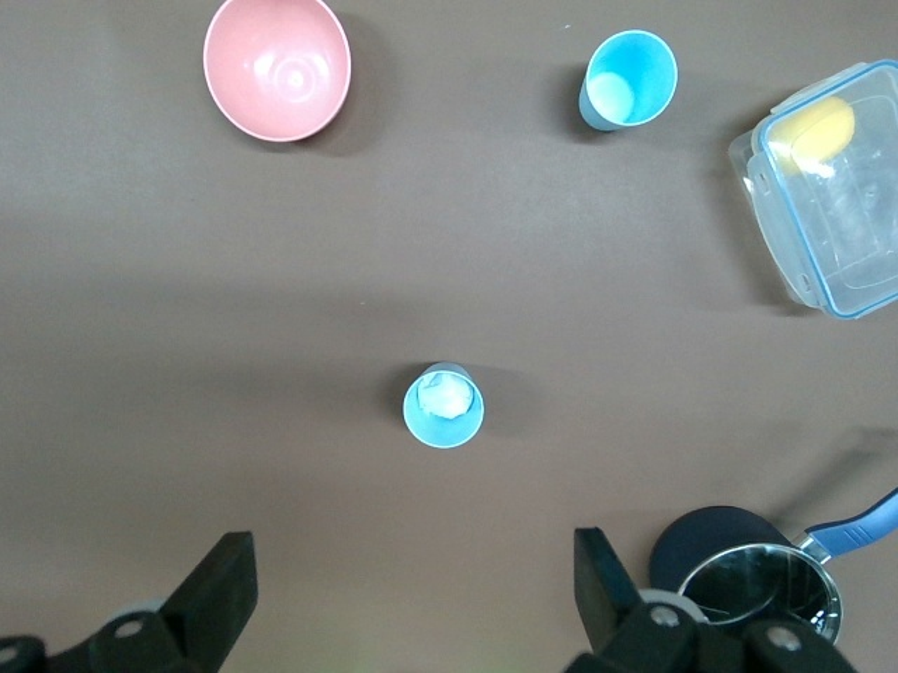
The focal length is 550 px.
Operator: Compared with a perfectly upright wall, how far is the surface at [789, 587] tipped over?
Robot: 56 degrees
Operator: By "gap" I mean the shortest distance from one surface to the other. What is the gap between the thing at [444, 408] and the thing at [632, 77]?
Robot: 26.2 cm
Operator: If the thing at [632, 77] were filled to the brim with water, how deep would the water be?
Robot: 6.5 cm
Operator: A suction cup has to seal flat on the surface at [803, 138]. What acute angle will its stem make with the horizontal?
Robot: 81 degrees
